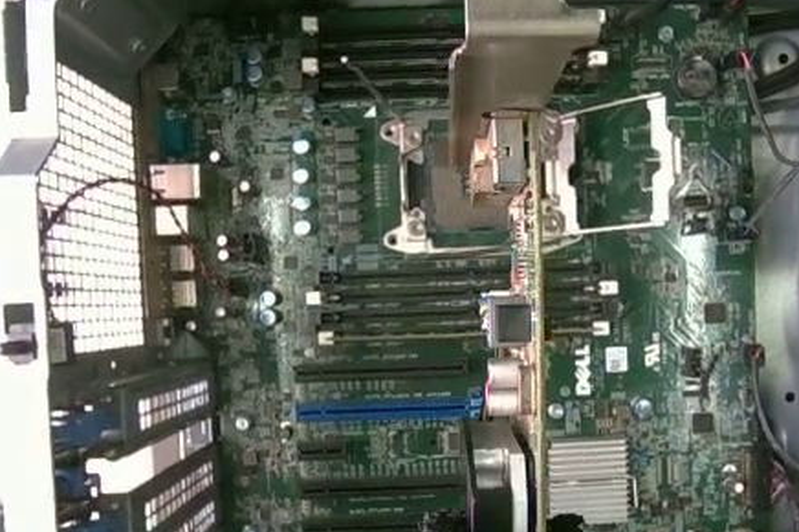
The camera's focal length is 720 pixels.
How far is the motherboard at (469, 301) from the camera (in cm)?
37.4
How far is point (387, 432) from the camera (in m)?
0.38
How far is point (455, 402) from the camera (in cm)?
37.6
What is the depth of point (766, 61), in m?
0.39
